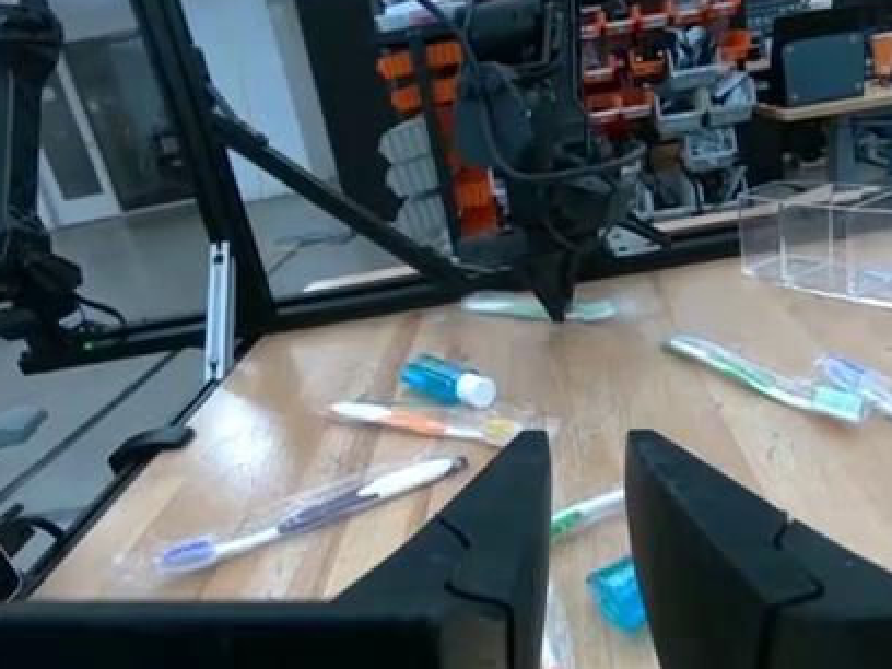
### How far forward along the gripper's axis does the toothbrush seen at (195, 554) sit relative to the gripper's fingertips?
23.2 cm

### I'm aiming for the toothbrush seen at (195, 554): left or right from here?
Left

